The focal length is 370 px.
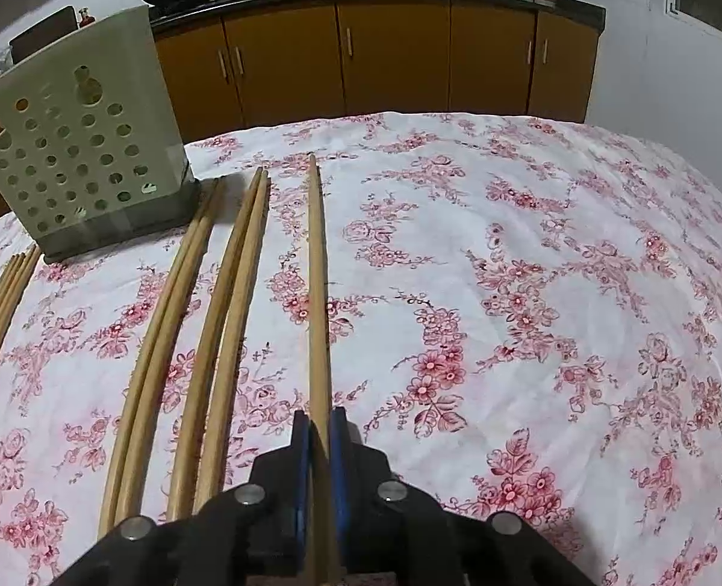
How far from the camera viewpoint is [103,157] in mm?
168

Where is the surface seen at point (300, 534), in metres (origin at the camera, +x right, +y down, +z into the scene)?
(-0.011, 0.049, 0.063)

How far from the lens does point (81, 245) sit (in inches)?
8.01

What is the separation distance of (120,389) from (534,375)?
0.180 metres

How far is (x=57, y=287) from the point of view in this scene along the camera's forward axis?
7.28 inches

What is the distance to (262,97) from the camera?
3.862ft

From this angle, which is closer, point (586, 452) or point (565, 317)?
point (586, 452)

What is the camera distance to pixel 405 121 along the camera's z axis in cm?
32.3

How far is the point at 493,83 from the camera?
4.189 feet

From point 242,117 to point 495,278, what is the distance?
1.315 meters

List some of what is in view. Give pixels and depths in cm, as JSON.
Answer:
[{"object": "perforated green utensil holder", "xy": [81, 162], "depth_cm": 16.4}, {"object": "floral tablecloth", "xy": [563, 301], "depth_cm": 16.9}, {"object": "single wooden chopstick", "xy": [317, 277], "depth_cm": 17.7}]

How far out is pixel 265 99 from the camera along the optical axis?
118.4 cm

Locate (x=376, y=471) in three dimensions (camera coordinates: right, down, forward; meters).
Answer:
(0.004, 0.043, 0.082)

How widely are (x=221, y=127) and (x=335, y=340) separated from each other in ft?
4.406

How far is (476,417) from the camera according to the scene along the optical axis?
129 millimetres

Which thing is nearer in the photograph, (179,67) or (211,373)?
(211,373)

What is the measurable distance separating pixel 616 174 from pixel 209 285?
0.360m

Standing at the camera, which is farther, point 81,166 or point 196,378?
point 81,166
